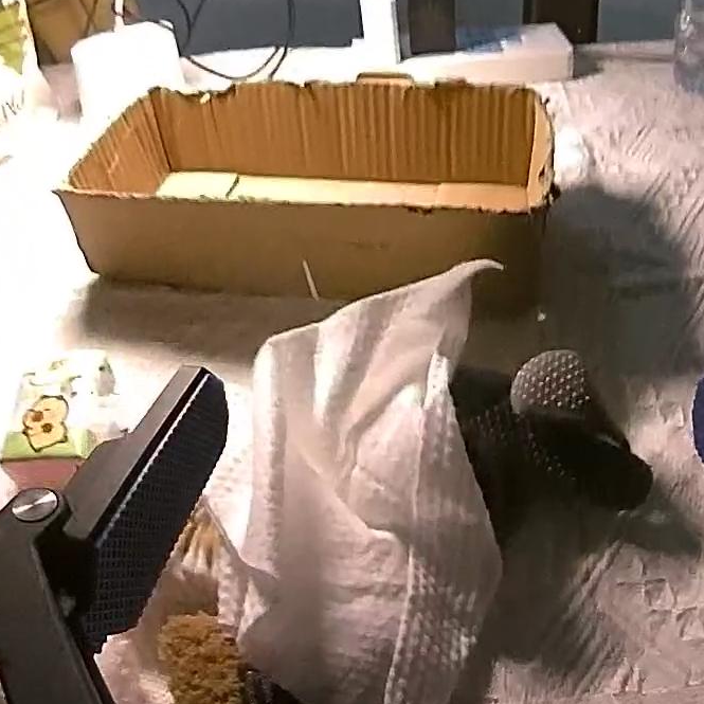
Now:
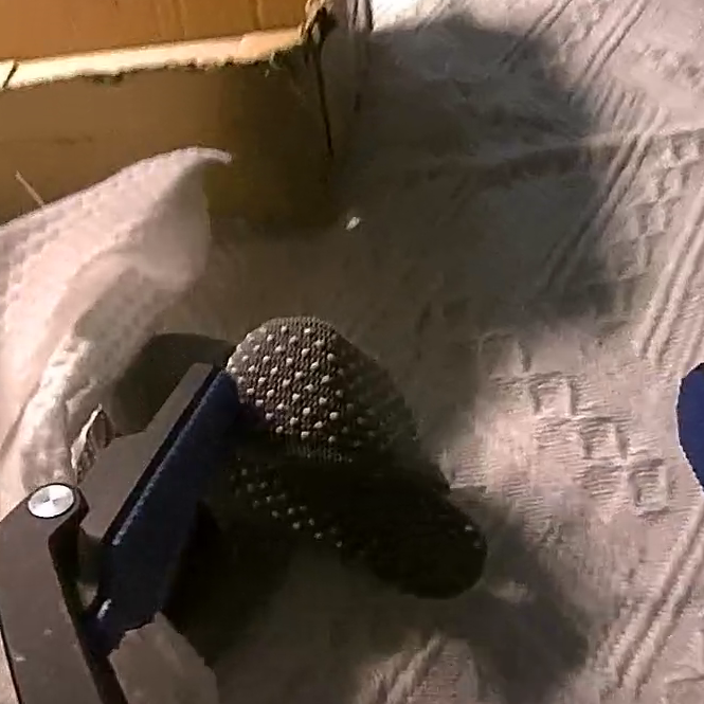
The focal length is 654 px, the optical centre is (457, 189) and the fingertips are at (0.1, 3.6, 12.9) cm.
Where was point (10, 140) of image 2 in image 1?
[308, 238]
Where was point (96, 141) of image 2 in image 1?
[389, 248]
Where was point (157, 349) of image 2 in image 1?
[463, 375]
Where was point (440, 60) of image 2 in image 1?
[585, 215]
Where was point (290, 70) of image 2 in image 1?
[536, 220]
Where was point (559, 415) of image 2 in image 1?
[677, 424]
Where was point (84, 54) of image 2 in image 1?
[304, 179]
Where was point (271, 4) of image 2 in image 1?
[463, 165]
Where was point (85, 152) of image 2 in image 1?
[374, 254]
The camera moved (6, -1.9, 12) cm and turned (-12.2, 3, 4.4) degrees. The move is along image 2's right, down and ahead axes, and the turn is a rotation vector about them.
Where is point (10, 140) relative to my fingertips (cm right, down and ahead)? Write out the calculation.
Same point in image 1: (308, 238)
Lens distortion: too large to triangulate
Estimated depth ≈ 17.0 cm
Right of the camera ≈ -14.1 cm
Down from the camera ≈ -1.5 cm
From the fingertips = (right, down, depth) - fingertips = (-14.1, -1.5, 17.0) - (0.1, 3.6, 12.9) = (-14.2, -5.1, 4.1) cm
Between the fingers? no
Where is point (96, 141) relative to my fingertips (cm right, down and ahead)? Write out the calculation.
Same point in image 1: (389, 248)
Lens distortion: too large to triangulate
Estimated depth ≈ 17.2 cm
Right of the camera ≈ -10.7 cm
Down from the camera ≈ -1.4 cm
From the fingertips = (right, down, depth) - fingertips = (-10.7, -1.4, 17.2) - (0.1, 3.6, 12.9) = (-10.8, -5.0, 4.3) cm
Between the fingers? no
